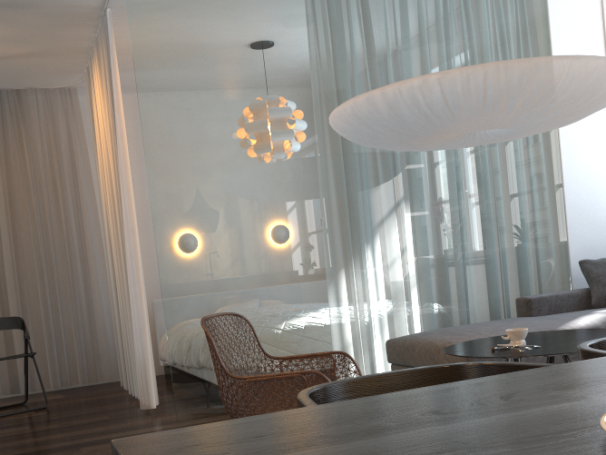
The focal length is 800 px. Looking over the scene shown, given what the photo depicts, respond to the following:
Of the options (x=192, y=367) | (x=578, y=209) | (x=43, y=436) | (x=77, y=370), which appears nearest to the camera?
(x=192, y=367)

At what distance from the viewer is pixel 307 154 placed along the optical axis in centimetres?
507

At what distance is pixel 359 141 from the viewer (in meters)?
4.17

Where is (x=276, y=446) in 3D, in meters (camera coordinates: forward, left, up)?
(0.95, 0.03, -0.27)

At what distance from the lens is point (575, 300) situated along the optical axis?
5.21 meters

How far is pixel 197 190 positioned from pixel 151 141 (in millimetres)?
385

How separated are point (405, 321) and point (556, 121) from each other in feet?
5.78

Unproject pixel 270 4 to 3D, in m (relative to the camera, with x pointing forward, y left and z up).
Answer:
(5.07, 0.20, 1.34)

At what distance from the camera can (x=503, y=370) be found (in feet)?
5.00

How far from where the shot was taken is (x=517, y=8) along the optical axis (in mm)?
5668

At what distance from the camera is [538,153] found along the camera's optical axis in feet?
18.5

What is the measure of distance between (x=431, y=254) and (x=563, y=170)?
119 cm

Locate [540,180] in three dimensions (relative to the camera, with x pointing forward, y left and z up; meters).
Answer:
(5.63, -1.63, 0.32)

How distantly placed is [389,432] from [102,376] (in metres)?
6.77

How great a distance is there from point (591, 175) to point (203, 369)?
3.06m

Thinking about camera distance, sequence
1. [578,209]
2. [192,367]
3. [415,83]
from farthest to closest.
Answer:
[578,209] > [192,367] > [415,83]

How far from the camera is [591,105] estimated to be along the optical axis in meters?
3.85

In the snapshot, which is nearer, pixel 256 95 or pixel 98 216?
pixel 256 95

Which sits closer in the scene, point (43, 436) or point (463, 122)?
point (463, 122)

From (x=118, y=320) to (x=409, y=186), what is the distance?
277 cm

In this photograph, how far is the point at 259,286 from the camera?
4886mm

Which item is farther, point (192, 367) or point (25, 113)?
point (25, 113)

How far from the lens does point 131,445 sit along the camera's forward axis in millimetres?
1053
